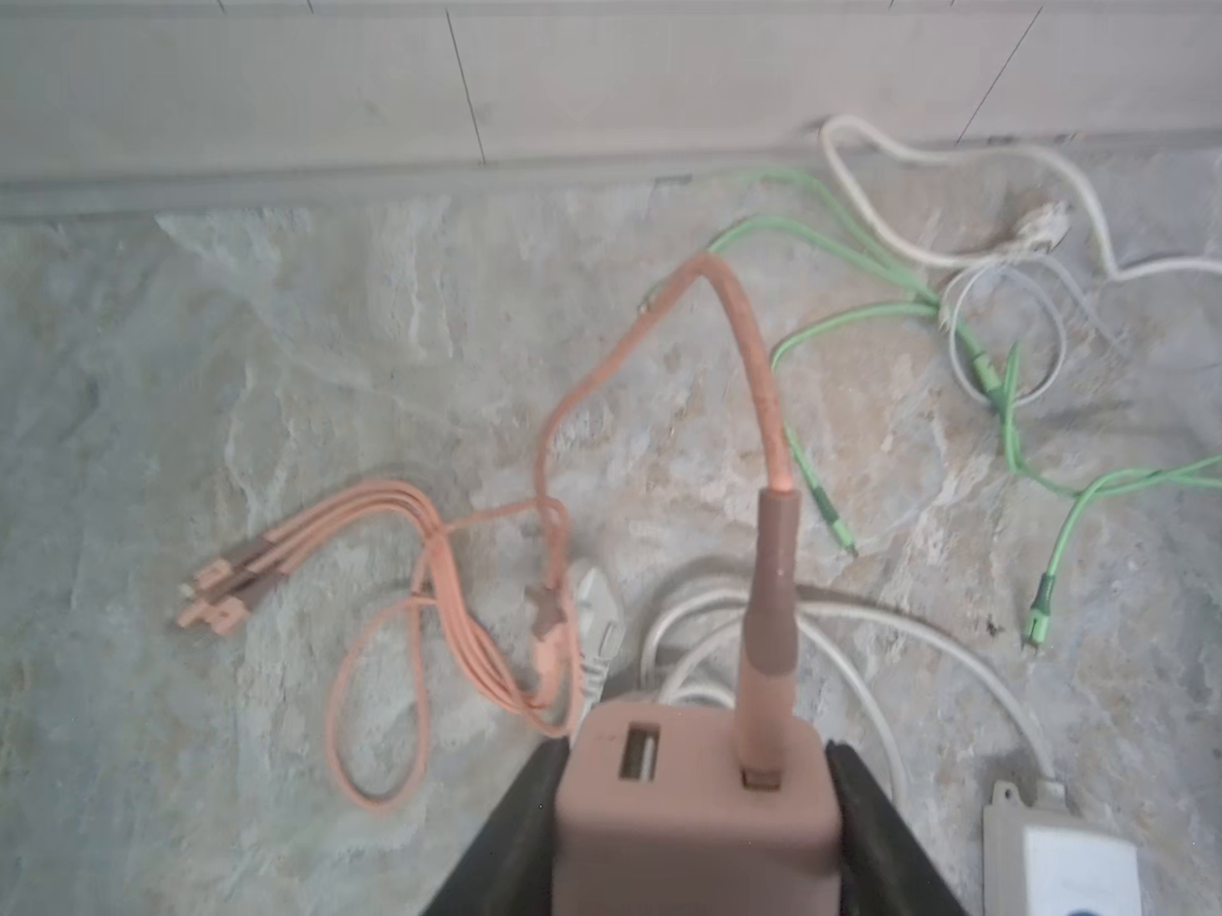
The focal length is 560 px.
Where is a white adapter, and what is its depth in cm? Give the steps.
Position in the image: (1060, 868)
Edges: (984, 848), (1136, 848)
Size in the image = 1136 - 984 = 152 px
True size ≈ 6.4 cm
Depth = focal length · true size / size in the image = 560 · 6.4 / 152 = 23.6 cm
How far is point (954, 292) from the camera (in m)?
0.335
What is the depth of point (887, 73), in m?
0.333
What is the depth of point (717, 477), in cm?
28.3
